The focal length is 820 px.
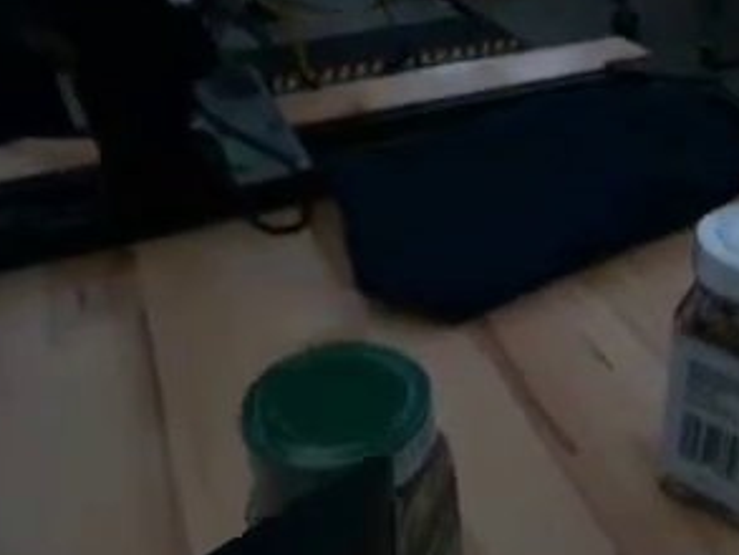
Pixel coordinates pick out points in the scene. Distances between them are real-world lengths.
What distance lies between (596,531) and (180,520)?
0.154 m

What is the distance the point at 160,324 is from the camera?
427 mm

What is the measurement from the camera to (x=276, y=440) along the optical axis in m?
0.188

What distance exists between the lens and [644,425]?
321 mm

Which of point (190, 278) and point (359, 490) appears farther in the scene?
point (190, 278)

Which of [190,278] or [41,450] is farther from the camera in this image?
[190,278]

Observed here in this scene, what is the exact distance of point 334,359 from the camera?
0.209 metres

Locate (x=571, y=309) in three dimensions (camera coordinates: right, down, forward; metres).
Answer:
(0.099, 0.015, 0.396)

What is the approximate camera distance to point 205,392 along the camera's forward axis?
0.377 m

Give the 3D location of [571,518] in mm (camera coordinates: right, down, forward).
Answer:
(73, 88, 287)

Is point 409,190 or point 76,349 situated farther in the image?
point 409,190

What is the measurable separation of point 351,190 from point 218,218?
0.086 metres

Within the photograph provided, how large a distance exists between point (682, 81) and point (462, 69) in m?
0.184

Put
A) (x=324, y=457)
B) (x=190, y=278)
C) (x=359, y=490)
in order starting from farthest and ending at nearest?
(x=190, y=278) > (x=324, y=457) > (x=359, y=490)

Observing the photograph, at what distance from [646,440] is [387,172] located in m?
0.232

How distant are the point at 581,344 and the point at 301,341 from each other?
0.434ft

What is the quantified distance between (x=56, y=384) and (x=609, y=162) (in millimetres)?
303

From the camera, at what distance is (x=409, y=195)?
0.461 metres

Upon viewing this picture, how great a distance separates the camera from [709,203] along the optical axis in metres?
0.444

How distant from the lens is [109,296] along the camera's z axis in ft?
1.488

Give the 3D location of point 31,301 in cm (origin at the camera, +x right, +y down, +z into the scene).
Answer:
(-17.0, 1.4, 46.0)

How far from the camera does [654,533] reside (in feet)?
0.903

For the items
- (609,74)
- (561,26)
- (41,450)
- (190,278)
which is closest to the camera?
(41,450)
